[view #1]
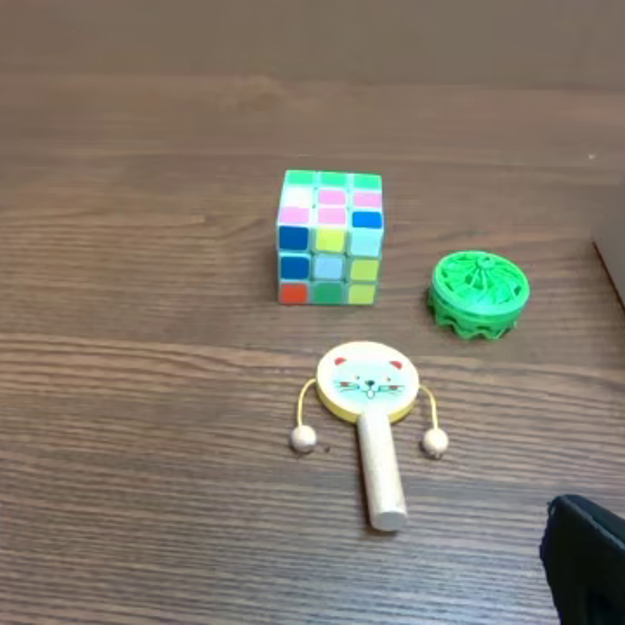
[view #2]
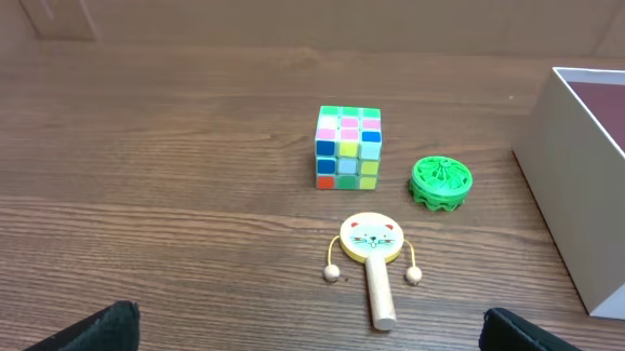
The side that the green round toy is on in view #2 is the right.
